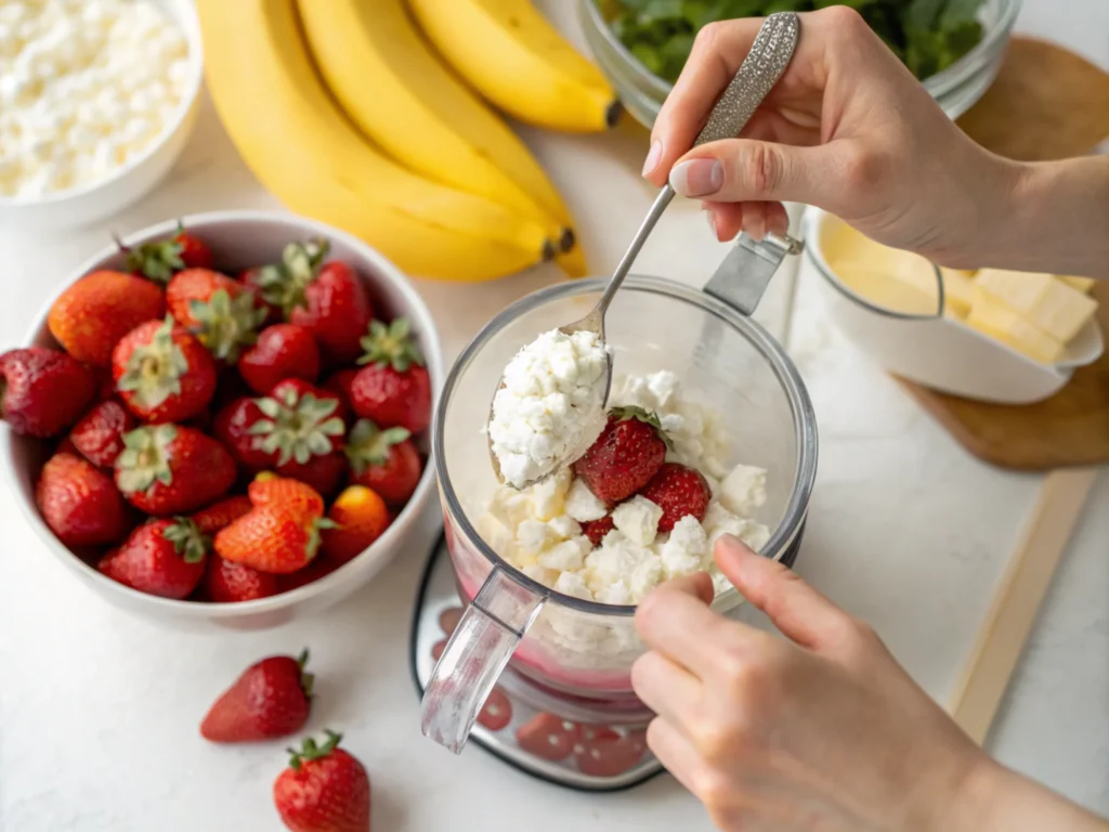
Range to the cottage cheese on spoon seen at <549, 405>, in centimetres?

50.4 cm

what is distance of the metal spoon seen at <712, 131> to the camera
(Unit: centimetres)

54.7 cm

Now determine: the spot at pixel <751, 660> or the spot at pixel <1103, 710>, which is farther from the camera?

The spot at pixel <1103, 710>

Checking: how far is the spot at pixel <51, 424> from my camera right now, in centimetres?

59.4 cm

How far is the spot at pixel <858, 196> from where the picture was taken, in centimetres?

54.4 cm

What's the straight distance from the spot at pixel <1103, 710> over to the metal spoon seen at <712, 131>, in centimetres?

28.3 cm

